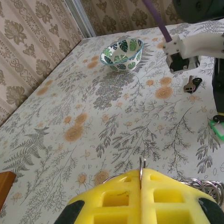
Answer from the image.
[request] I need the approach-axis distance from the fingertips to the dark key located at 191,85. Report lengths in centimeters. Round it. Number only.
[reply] 31
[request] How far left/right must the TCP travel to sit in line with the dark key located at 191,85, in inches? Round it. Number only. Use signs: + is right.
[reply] +4
